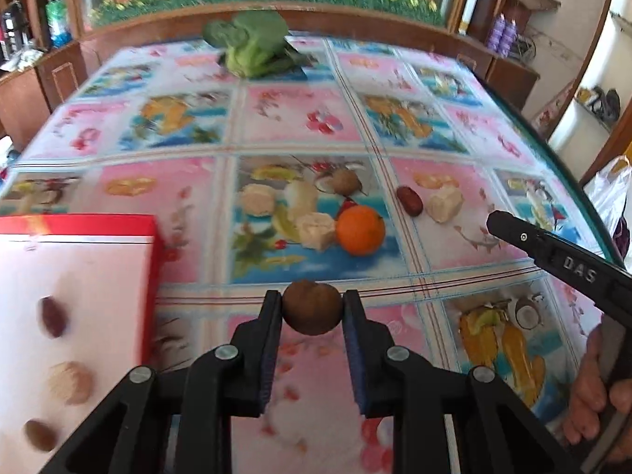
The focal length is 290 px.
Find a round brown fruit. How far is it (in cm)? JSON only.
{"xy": [312, 307], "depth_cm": 10.9}
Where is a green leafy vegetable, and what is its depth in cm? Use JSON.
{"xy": [252, 43], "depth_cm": 31.8}
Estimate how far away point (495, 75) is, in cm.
106.9
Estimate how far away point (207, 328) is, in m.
0.157
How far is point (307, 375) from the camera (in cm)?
14.7
